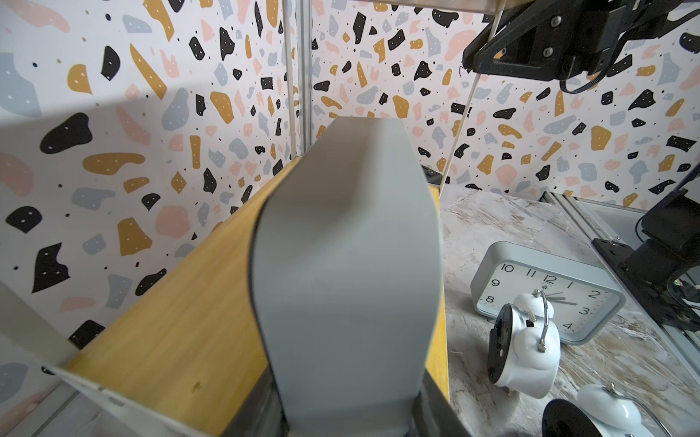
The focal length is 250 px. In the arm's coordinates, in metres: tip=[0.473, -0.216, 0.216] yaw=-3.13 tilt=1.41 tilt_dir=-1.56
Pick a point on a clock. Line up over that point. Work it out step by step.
Clock: at (516, 270)
Where the gripper would land: (342, 408)
Error right in the picture ≈ 0.226 m
Error up in the picture ≈ 0.179 m
Picture right, in the arm's axes = (cos(yaw), sin(yaw)) = (cos(-3.13), sin(-3.13)) = (-1.000, -0.012)
Picture up, in the arm's axes = (-sin(yaw), cos(yaw)) = (0.012, -1.000)
Move = error right × picture right + error up × picture up = 0.226 × (-1.000, -0.012) + 0.179 × (0.012, -1.000) = (-0.224, -0.182) m
Target = tip + move = (0.473, -0.216) + (-0.224, -0.182) = (0.249, -0.398) m
Length of the move = √((-0.224)² + (-0.182)²) = 0.289 m
Lined up before the move (within 0.02 m)? 0.289 ≥ 0.02, so no
